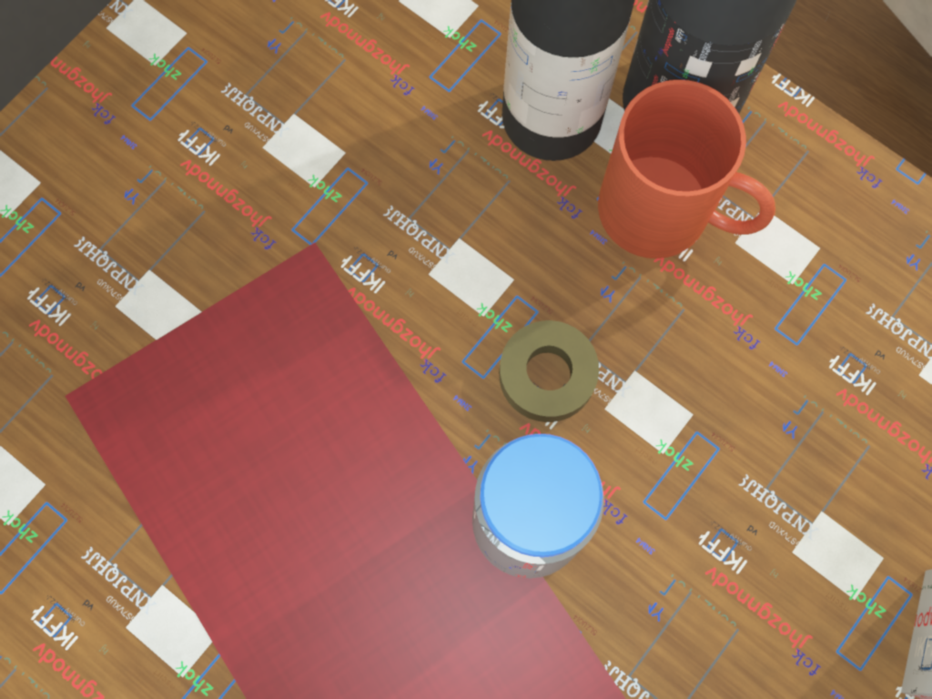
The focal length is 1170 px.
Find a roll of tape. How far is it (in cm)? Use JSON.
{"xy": [561, 346], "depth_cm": 81.0}
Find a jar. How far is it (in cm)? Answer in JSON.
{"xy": [536, 505], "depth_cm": 67.0}
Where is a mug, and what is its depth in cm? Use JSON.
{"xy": [677, 157], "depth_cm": 85.6}
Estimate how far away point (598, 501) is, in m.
0.671
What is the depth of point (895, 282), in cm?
84.5
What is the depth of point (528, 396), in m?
0.800
